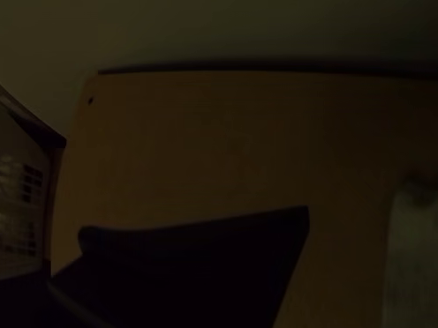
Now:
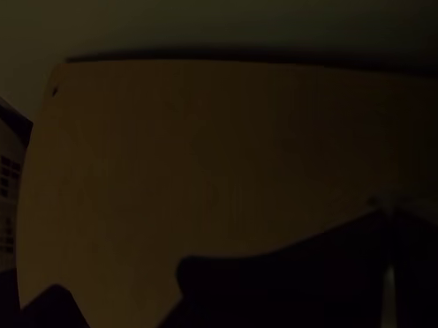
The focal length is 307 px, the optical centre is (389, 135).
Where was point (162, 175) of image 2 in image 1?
[196, 163]
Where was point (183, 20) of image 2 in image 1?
[208, 37]
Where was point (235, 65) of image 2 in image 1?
[254, 74]
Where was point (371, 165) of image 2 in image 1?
[366, 149]
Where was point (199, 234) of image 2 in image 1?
[227, 210]
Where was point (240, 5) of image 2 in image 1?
[256, 25]
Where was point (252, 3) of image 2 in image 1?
[267, 23]
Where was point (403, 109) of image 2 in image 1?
[392, 104]
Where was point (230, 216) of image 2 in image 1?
[254, 193]
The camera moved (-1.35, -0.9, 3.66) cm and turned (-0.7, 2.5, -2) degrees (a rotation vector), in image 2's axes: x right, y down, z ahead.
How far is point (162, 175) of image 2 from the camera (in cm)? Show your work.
In image 1: (196, 163)
Lens distortion: too large to triangulate
Depth by eye ≈ 12.9 cm
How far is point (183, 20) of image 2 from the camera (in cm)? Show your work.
In image 1: (208, 37)
Lens distortion: too large to triangulate
Depth by eye ≈ 14.9 cm
